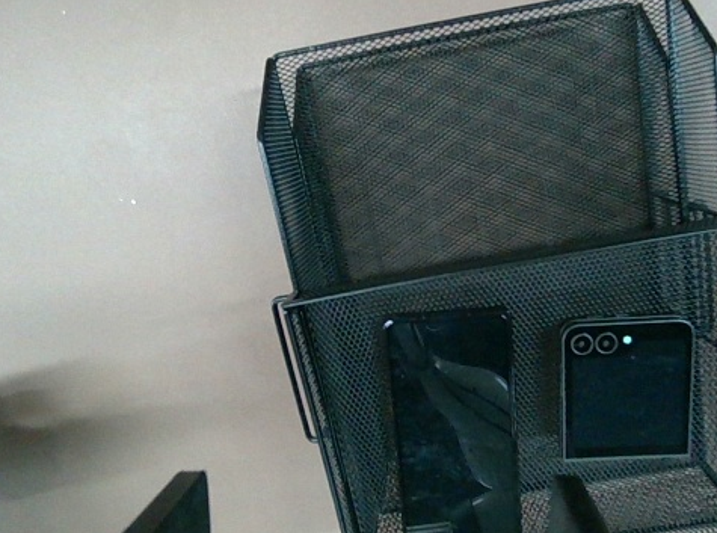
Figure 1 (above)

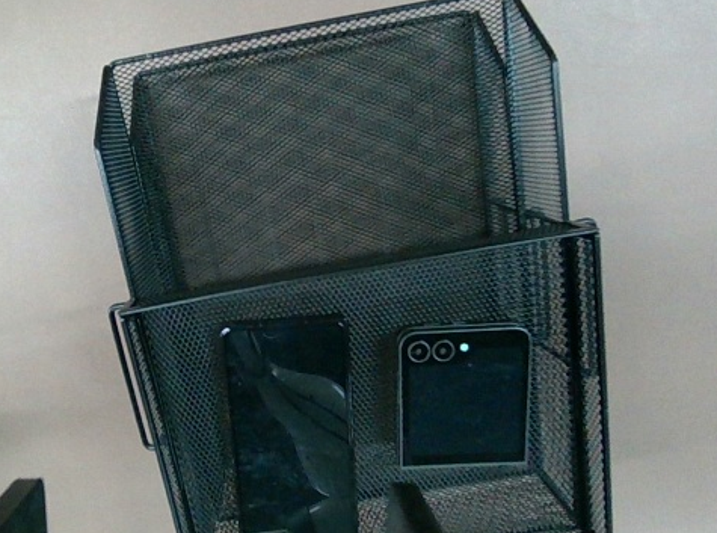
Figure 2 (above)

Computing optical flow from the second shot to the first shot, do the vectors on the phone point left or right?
right
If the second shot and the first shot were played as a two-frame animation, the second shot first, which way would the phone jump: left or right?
right
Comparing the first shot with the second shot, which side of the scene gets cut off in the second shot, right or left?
left
